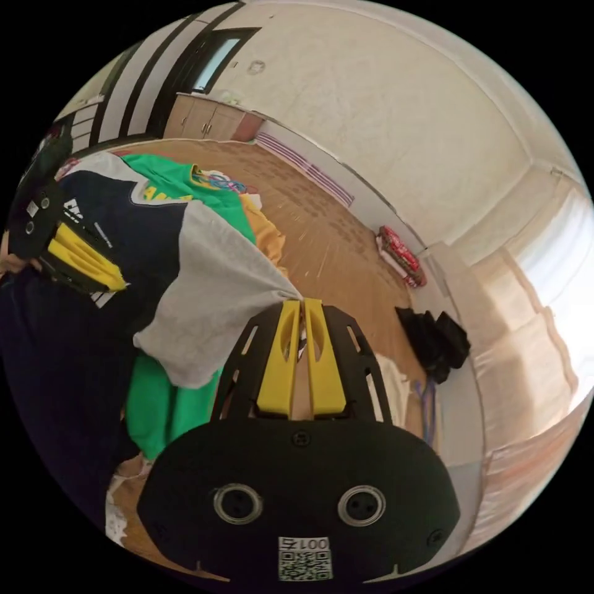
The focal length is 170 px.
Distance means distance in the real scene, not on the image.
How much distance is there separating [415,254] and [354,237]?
1.116m

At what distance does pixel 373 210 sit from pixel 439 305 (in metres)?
1.179

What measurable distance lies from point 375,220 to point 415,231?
19.40 inches

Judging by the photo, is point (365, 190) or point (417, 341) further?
point (365, 190)

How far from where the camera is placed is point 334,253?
856 mm

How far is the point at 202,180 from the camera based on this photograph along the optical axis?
1.454 ft

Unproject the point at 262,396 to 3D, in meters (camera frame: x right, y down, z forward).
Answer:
(-0.014, 0.037, 0.062)

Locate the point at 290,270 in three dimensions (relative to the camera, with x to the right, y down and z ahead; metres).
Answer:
(-0.027, -0.105, 0.570)

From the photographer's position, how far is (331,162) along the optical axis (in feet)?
4.750

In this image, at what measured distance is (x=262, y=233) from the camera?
1.531ft

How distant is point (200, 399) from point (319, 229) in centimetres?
93.3

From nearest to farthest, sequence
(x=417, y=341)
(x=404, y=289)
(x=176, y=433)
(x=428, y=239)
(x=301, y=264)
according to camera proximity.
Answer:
1. (x=176, y=433)
2. (x=301, y=264)
3. (x=417, y=341)
4. (x=404, y=289)
5. (x=428, y=239)

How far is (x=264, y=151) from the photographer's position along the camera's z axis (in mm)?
1379

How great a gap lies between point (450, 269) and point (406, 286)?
0.501m

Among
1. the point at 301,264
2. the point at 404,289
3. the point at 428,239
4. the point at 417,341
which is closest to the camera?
the point at 301,264

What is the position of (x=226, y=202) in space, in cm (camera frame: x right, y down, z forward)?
(-20.9, -28.8, 42.8)

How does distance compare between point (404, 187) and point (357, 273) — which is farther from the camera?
point (404, 187)

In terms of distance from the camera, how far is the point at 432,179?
3.956ft

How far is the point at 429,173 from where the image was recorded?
118.0 cm

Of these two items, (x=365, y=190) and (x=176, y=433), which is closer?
(x=176, y=433)

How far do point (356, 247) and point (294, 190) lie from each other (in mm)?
601

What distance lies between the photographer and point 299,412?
1.092 ft

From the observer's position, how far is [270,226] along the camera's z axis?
0.519 meters
